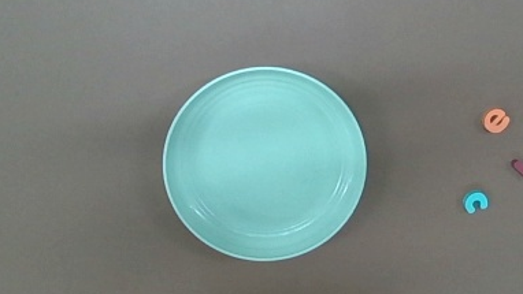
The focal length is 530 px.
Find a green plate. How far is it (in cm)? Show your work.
Pixel: (266, 160)
Edge pixels: (163, 164), (366, 164)
Span in the image = 366 - 163 = 203 px
Actual span: about 19.7 cm
Depth = focal length * actual span / span in the image = 530 * 19.7 / 203 = 51.4 cm
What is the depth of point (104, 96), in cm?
51.2
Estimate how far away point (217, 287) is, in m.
0.567
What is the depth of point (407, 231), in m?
0.572
